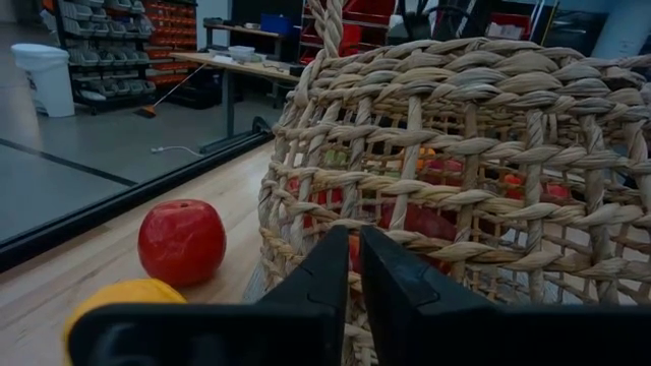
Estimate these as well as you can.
**Hey, is the red apple at (x=181, y=235) within 48 cm of your fingertips right now? (Y/N)**
Y

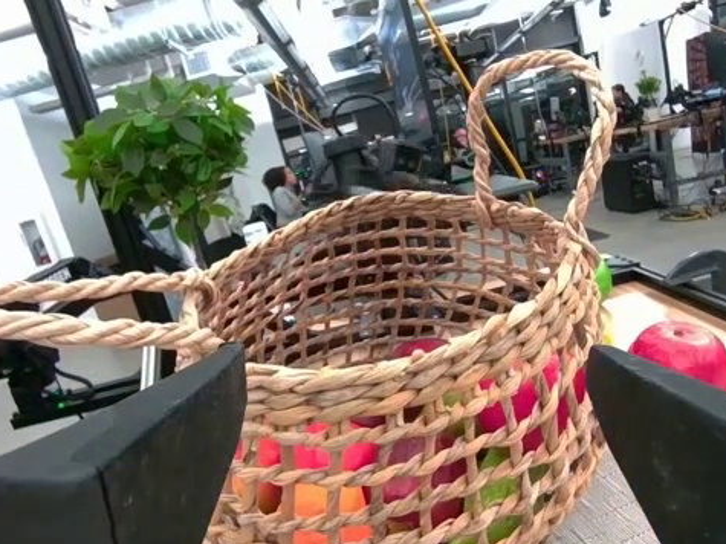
**Hey, is the basket at (x=398, y=268) within 70 cm of your fingertips right now? (Y/N)**
Y

